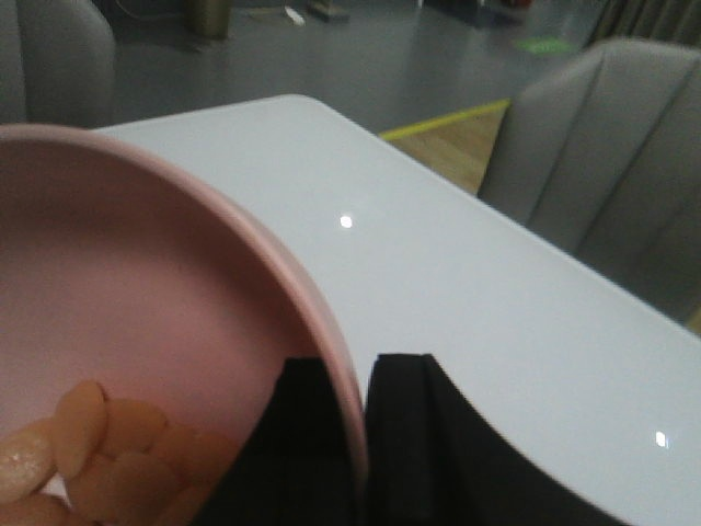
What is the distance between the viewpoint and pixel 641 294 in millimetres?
991

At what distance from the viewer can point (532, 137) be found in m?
1.051

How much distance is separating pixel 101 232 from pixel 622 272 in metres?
1.079

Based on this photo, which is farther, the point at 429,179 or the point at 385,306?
the point at 429,179

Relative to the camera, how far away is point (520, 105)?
1.030 meters

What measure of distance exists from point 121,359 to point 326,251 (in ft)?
1.421

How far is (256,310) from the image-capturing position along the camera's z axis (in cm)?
13.2

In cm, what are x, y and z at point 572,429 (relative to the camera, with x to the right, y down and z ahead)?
(18.9, 15.0, 45.6)

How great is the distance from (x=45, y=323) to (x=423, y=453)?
111mm

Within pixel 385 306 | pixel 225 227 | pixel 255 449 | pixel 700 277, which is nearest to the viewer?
pixel 255 449

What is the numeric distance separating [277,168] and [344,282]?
8.75 inches

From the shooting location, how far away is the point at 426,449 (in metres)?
0.084

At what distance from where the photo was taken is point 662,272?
961 mm

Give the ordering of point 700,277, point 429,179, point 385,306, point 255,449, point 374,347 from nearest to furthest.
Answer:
1. point 255,449
2. point 374,347
3. point 385,306
4. point 429,179
5. point 700,277

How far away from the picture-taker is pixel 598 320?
58.6 cm

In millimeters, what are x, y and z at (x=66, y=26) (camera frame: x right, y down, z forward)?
(-405, -322, 785)

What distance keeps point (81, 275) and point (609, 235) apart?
1.090 m

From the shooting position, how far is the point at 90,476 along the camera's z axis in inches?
5.80

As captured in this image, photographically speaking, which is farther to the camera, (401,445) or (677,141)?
(677,141)

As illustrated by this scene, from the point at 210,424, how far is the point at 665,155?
1.053 meters

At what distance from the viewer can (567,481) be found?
41.3cm

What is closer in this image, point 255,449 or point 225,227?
point 255,449

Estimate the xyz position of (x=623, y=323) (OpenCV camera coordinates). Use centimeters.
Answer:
(30.1, 8.0, 59.1)
